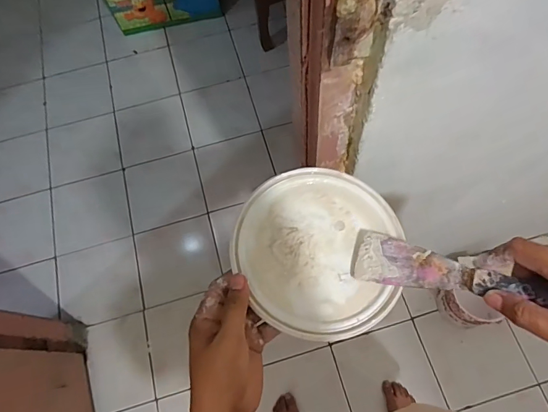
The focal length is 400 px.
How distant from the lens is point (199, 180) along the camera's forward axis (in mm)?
1686

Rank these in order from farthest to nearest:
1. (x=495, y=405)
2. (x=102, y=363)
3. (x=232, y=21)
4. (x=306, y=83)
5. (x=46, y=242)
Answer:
(x=232, y=21) > (x=46, y=242) > (x=102, y=363) > (x=495, y=405) > (x=306, y=83)

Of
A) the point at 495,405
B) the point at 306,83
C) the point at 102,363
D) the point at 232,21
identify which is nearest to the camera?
the point at 306,83

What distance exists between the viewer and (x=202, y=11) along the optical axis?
201.3 cm

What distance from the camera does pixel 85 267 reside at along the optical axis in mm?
1579

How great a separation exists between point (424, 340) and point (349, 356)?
26.2 centimetres

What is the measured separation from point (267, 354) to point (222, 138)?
92.2 centimetres

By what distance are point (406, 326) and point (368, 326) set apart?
43.24 inches

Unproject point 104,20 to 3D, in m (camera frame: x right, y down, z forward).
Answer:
(-0.905, -0.990, 2.120)

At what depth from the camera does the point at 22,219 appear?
1.659m

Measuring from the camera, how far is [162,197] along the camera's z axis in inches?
65.21

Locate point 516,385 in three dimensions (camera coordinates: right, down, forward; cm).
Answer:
(73.8, 54.5, 119.2)

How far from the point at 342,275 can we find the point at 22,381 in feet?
3.299

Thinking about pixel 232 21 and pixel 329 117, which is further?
pixel 232 21

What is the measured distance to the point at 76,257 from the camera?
1.591 metres

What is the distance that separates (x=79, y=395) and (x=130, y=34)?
1.701 m

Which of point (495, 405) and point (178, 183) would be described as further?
point (178, 183)

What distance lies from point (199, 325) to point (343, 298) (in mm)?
141

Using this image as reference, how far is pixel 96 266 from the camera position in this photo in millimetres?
1575

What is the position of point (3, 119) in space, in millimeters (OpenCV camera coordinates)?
(-1275, -409, 1886)

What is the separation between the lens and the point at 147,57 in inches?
78.16

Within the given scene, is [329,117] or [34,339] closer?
[329,117]

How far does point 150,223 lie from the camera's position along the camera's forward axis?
162.4 cm
